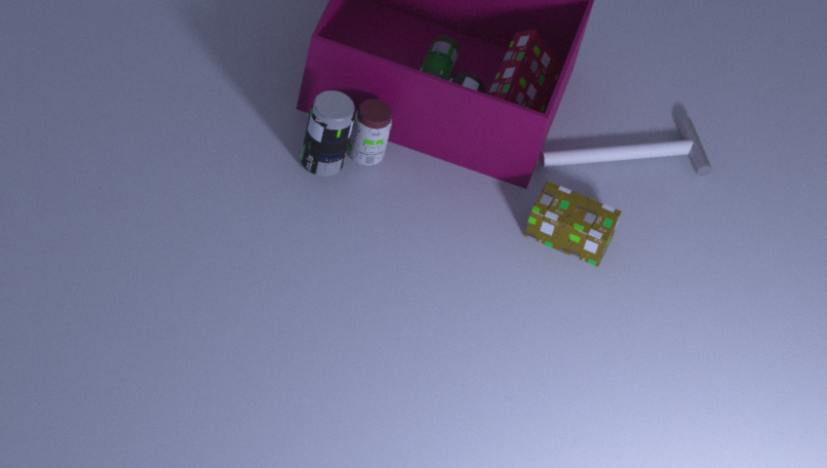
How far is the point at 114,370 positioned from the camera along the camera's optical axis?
4374 mm

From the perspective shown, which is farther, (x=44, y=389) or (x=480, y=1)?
(x=480, y=1)

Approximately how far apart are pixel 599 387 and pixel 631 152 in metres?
0.49

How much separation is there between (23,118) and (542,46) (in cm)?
86.2

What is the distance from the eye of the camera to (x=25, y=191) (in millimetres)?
4573

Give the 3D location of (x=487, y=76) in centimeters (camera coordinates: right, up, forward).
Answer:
(12.4, 26.5, 491.0)

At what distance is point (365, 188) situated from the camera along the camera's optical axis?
470.0 centimetres

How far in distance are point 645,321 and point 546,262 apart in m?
0.18

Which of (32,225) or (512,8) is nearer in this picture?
(32,225)

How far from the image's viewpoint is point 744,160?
4890 mm

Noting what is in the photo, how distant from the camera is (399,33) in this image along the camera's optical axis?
16.209 feet

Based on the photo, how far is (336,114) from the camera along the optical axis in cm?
460.7

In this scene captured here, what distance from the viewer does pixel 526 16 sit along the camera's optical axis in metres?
4.90

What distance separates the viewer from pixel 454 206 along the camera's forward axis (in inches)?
185.40

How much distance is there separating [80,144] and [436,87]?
57.5 cm

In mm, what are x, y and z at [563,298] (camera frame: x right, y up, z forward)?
(237, -103, 4620)
